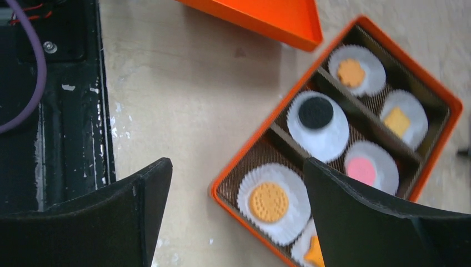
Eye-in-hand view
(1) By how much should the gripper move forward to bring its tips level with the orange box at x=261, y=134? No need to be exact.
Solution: approx. 9 cm
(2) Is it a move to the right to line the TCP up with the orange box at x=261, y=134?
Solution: yes
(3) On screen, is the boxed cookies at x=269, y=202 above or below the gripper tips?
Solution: below
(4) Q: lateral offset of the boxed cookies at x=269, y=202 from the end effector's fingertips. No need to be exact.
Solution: 4 cm right
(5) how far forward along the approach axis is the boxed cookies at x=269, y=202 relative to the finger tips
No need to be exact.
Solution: approx. 4 cm
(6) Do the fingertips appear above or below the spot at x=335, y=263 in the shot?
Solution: above
